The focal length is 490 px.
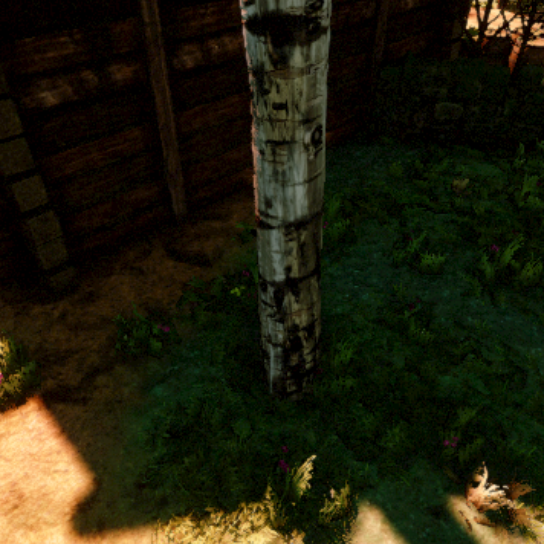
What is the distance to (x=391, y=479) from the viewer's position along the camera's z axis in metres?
3.83

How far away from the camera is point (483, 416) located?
419 cm

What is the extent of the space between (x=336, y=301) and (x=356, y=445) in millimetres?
1757

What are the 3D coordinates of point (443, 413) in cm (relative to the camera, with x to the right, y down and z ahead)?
(153, 125, 429)

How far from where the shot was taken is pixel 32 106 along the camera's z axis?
4725 mm

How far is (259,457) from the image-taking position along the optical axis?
403cm

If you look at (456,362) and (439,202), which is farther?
(439,202)

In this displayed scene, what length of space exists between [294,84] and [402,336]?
317 cm

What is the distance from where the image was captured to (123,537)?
3583 mm

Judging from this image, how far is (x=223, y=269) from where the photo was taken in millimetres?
5864

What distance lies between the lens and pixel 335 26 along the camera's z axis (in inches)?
274

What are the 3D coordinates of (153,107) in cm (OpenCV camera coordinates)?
(-132, -185, 555)

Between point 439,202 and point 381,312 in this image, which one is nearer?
point 381,312

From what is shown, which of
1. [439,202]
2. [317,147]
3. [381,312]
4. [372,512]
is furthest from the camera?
[439,202]

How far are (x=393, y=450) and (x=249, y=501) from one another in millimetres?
1240

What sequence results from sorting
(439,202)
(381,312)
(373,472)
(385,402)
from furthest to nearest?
1. (439,202)
2. (381,312)
3. (385,402)
4. (373,472)

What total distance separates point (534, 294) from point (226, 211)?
400 centimetres

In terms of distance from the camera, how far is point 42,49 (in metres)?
4.52

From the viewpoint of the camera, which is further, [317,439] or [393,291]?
[393,291]

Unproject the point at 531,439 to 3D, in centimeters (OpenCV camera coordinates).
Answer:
(223, 143, 412)

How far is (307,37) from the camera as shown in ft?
8.01

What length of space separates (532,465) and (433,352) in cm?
130

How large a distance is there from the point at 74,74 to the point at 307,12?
10.9 ft
